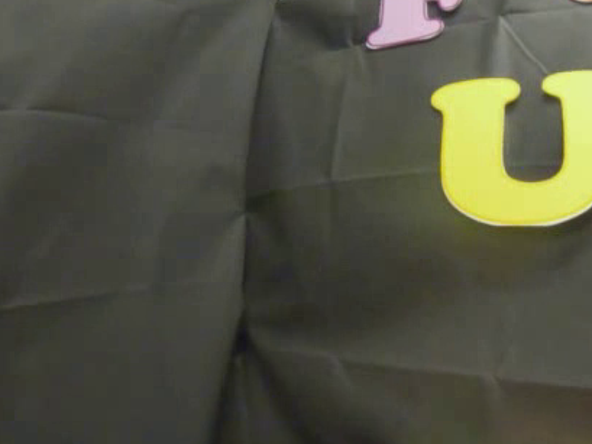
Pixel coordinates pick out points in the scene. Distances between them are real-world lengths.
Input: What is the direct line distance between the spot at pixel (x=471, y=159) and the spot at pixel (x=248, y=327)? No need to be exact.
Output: About 67 cm, straight-line.
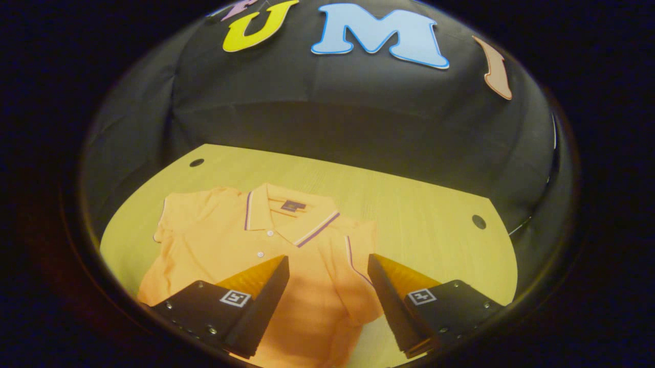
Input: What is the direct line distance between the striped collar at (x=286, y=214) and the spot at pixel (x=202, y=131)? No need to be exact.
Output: About 58 cm, straight-line.
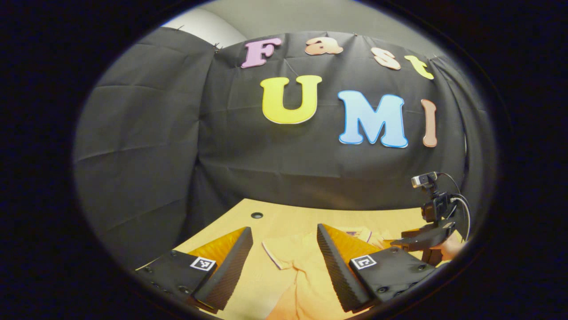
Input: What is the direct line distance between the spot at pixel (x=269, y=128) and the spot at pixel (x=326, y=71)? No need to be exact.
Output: About 51 cm, straight-line.
